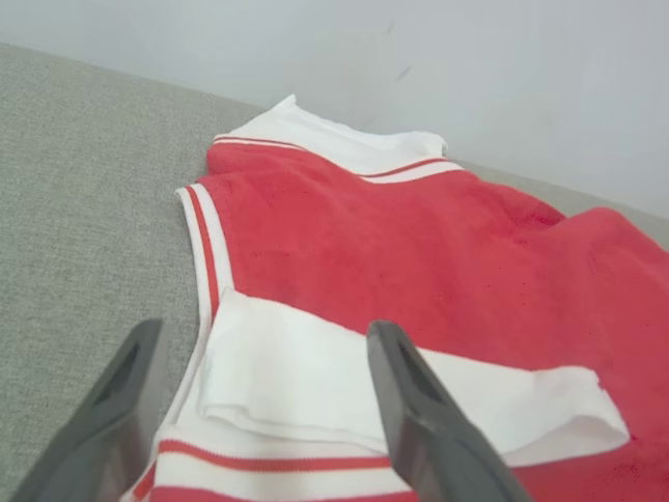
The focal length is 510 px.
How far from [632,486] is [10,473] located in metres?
0.220

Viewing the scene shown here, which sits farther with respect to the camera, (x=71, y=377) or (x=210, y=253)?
(x=210, y=253)

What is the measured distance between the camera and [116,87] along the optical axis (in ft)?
0.988

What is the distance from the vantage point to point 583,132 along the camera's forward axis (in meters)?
0.640

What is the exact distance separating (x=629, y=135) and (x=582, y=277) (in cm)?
44.8

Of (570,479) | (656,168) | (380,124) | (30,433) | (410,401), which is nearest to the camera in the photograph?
(410,401)

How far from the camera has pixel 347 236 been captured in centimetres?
24.1

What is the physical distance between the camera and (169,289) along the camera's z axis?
0.185 metres

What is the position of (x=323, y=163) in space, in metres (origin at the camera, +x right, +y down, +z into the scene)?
(-0.007, -0.046, 0.280)

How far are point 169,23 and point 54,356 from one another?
1.390 feet

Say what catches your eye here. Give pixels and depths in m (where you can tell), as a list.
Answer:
- shirt (518, 342): 0.235 m
- folded white sleeve (311, 383)

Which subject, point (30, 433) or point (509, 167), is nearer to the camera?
point (30, 433)

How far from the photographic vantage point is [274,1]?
1.616ft

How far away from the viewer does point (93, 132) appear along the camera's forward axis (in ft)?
0.817

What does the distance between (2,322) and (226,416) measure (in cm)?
8.0

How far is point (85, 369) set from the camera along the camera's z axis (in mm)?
147

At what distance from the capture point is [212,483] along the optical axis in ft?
0.437

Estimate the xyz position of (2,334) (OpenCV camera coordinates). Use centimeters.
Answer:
(-10.6, 2.6, 14.5)
